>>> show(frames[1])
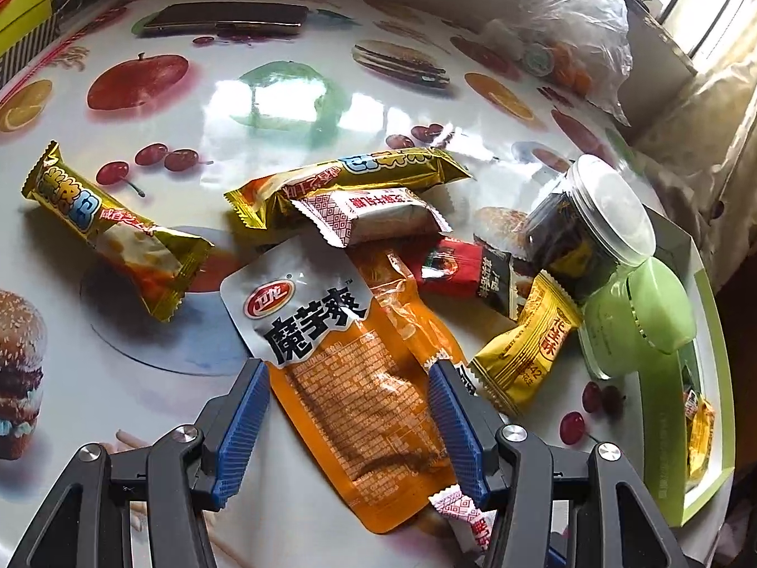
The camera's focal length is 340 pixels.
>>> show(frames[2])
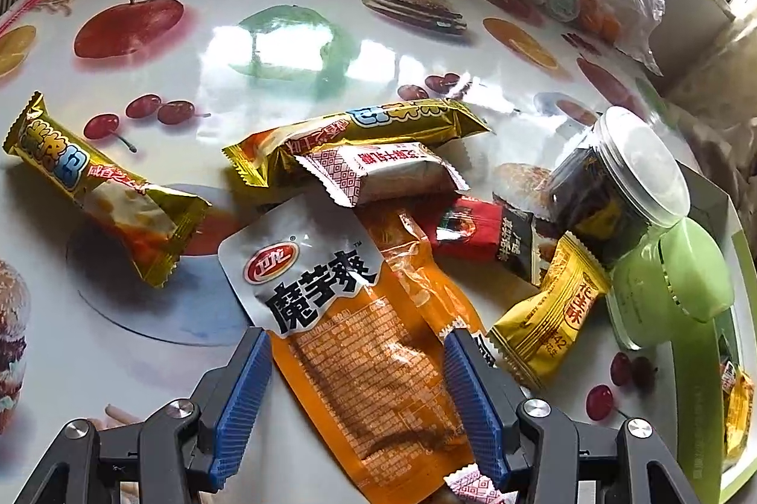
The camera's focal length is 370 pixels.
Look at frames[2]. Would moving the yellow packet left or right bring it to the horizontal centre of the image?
Left.
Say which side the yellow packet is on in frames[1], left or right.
Right.
